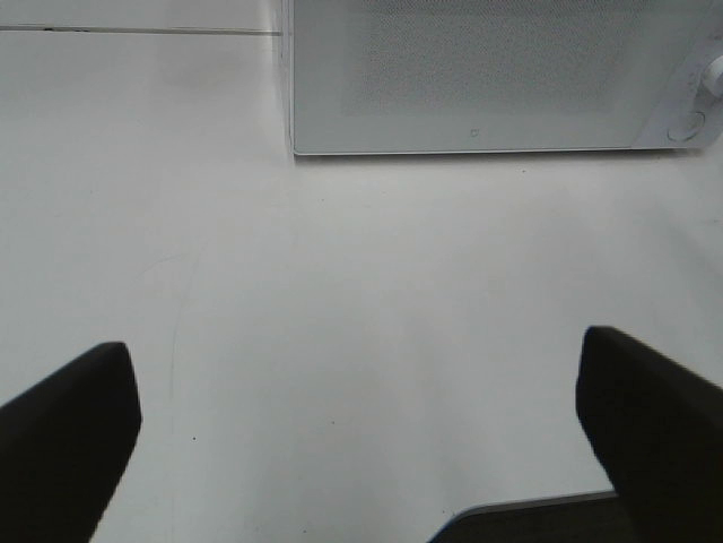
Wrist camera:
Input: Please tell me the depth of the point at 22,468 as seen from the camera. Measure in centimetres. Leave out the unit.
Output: 8.2
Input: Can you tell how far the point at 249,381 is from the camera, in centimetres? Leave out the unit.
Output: 39.2
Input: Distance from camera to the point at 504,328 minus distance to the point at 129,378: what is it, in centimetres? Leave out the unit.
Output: 31.9
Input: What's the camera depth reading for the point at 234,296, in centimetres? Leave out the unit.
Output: 43.6
